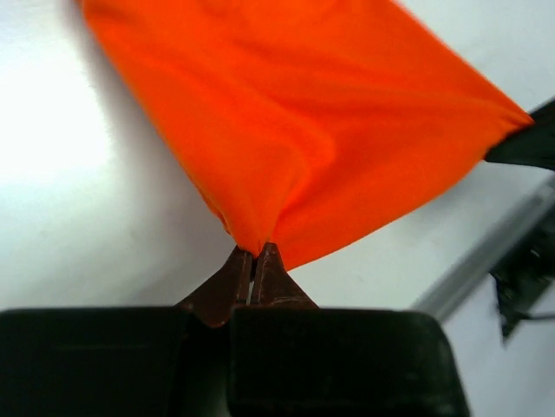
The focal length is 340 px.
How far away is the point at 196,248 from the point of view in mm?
236

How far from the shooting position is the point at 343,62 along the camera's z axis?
0.235 metres

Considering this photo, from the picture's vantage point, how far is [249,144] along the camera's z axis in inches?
7.65

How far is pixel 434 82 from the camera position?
0.226 meters

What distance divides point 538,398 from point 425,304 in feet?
1.048

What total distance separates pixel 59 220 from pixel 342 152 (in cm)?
17.0

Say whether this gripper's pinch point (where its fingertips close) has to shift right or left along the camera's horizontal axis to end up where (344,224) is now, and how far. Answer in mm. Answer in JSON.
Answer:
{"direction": "right", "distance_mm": 45}

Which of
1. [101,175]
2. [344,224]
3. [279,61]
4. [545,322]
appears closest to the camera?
[344,224]

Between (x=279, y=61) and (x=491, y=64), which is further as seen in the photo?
(x=491, y=64)

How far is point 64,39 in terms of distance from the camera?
0.191m

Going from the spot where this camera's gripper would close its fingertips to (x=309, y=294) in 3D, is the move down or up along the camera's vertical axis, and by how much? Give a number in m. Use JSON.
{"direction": "down", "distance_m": 0.053}

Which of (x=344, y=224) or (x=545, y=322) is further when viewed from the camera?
(x=545, y=322)

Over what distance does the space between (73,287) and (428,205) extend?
0.324 metres

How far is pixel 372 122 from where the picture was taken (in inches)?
8.47

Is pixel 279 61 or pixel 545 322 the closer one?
pixel 279 61

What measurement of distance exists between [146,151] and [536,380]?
60.7 cm

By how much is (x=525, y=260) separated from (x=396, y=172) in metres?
0.368

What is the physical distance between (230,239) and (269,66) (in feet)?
0.398

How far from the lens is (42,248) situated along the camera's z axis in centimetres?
19.2

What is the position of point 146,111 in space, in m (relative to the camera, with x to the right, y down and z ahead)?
(-0.070, -0.056, 0.191)

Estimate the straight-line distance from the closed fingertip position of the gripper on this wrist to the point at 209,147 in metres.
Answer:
0.069

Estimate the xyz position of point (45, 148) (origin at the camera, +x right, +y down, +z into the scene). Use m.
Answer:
(-0.127, -0.035, 0.190)

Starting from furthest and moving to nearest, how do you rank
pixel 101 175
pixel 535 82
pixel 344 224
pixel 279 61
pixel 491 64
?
pixel 535 82 → pixel 491 64 → pixel 279 61 → pixel 101 175 → pixel 344 224

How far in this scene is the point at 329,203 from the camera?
0.179 m

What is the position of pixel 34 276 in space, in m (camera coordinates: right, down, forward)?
(-0.134, 0.037, 0.191)

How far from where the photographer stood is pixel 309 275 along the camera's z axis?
28.4cm

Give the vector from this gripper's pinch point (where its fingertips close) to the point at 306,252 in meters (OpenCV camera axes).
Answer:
(0.023, 0.004, 0.024)
